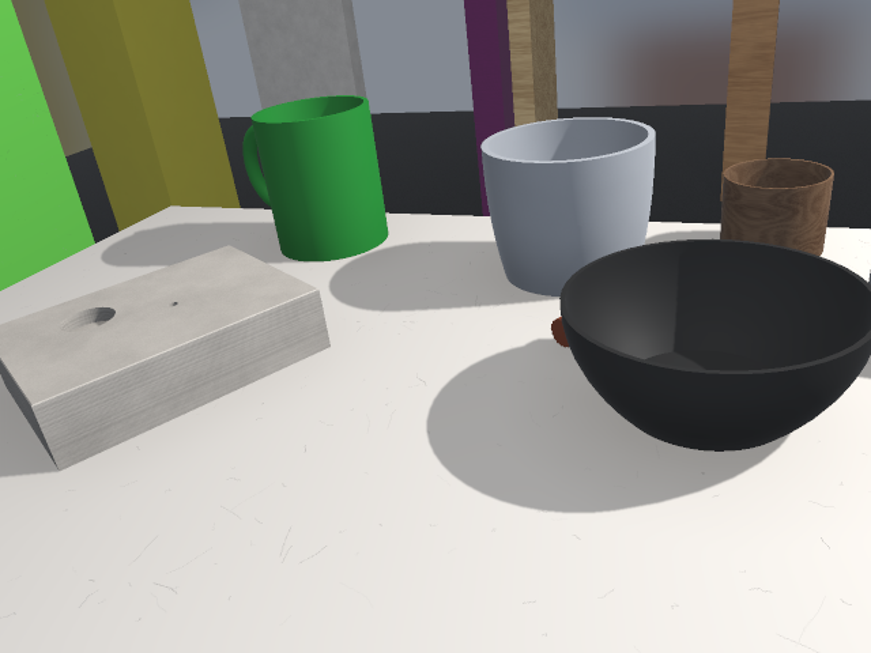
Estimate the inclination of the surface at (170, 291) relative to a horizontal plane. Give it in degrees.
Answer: 0°.
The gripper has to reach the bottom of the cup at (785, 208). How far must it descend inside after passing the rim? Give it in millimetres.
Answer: 40 mm.
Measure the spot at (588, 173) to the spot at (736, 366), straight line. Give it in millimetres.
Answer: 114 mm.
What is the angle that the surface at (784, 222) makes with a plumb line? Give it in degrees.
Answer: 0°.
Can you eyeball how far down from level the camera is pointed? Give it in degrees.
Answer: 27°.
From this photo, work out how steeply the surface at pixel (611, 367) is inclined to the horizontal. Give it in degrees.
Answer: 82°.
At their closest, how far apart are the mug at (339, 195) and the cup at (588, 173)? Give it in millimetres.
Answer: 90 mm.
